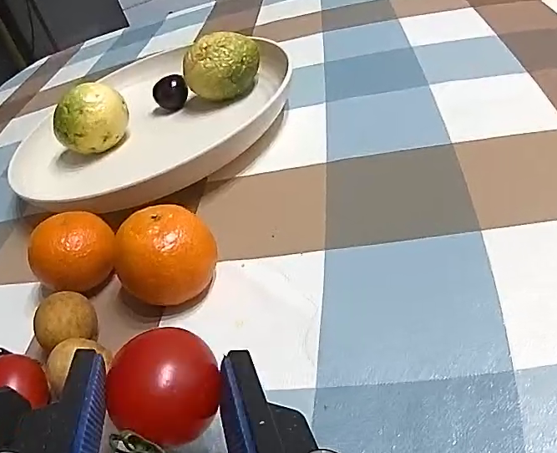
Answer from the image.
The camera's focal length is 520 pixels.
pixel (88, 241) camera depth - 0.223 meters.
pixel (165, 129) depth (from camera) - 0.344 meters.
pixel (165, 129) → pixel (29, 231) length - 0.116 meters.
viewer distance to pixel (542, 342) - 0.157 meters.
